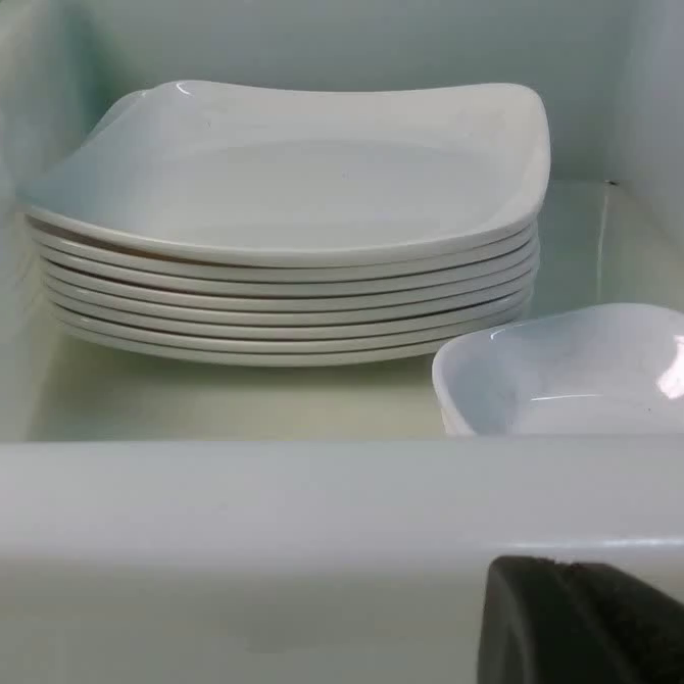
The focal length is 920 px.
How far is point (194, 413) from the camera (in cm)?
40.2
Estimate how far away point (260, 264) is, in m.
0.374
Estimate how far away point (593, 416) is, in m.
0.345
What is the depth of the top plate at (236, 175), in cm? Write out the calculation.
Real size ≈ 22.8 cm
Opposite edges: (48, 173), (547, 176)
Size in the image = √((547 − 48)² + (176 − 173)²) = 499 px
Distance from the camera = focal length × real size ÷ size in the image = 920 × 22.8 ÷ 499 = 42.0 cm
